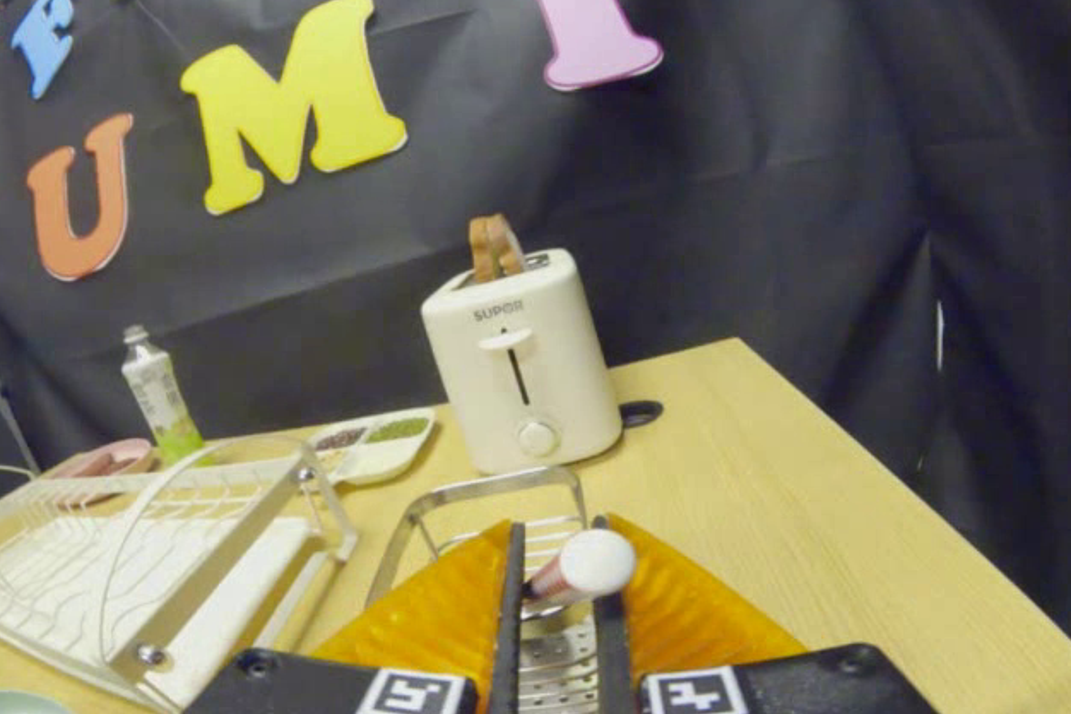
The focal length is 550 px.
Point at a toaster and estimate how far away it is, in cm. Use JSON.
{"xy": [514, 336], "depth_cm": 37.0}
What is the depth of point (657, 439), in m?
0.41
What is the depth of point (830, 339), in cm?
73.6
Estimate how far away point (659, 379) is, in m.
0.56
